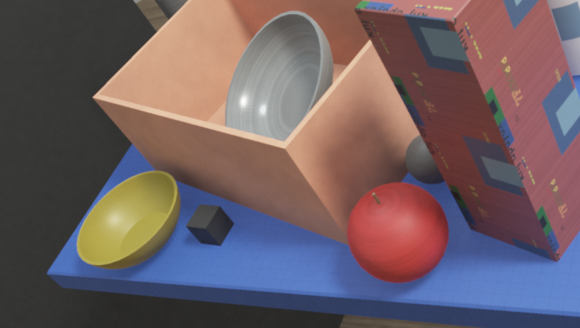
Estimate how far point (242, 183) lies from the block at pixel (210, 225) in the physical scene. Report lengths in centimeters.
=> Around 5.1 cm
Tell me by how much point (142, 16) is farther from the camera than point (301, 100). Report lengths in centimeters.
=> Around 60.6 cm
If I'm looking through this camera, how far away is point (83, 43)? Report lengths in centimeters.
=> Around 121.0 cm
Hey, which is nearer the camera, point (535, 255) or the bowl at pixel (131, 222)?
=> Point (535, 255)
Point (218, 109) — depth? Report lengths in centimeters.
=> Around 87.0 cm
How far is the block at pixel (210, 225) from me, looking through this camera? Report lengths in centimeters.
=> Around 69.3 cm
